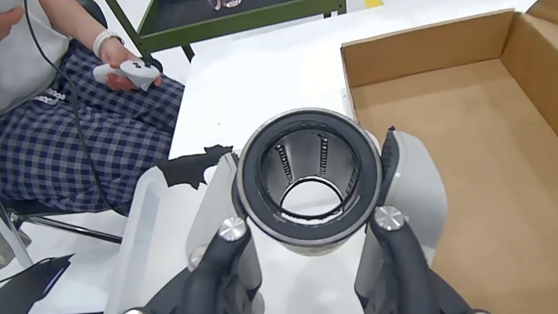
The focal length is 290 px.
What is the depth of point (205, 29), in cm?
87.4
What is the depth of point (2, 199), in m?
0.534
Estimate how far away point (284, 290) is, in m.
0.265
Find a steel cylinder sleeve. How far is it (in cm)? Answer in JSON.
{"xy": [324, 221], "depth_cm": 10.3}
